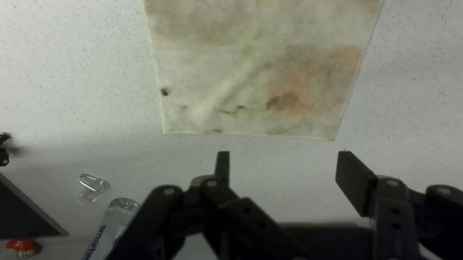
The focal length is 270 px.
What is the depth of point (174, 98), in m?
0.425
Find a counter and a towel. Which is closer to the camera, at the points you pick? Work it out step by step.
Counter: pixel (83, 83), depth ≈ 41.6 cm
Towel: pixel (257, 68), depth ≈ 37.8 cm
Depths: 37.8 < 41.6
Closer to the camera: towel
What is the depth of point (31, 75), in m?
0.415
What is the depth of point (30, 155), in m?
0.535
